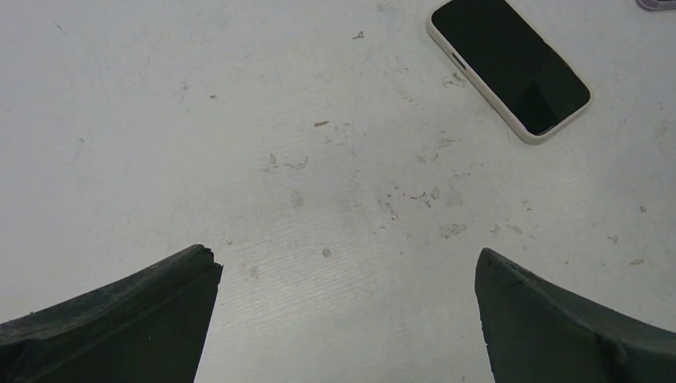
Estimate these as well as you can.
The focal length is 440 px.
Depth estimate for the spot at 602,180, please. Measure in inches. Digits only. 13.7
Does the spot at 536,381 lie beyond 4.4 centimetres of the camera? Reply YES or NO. YES
